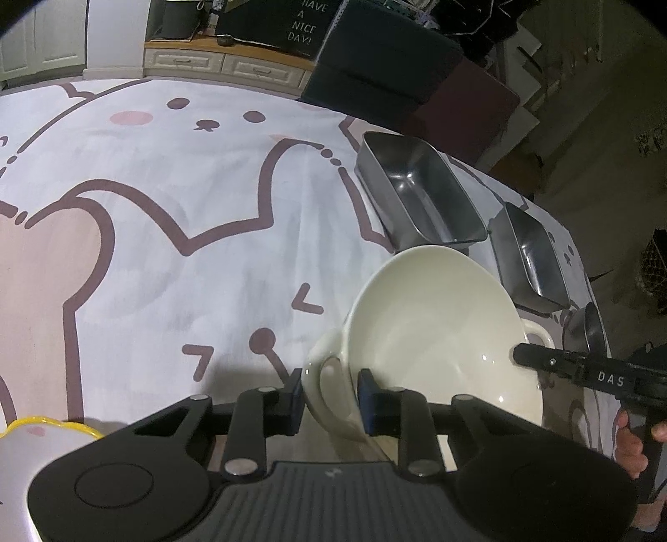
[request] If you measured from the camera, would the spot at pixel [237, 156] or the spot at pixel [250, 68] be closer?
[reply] The spot at pixel [237, 156].
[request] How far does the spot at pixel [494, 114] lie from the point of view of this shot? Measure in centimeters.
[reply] 152.0cm.
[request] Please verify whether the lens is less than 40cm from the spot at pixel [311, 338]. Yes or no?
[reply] Yes.
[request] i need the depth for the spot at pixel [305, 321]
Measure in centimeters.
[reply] 21.7cm.
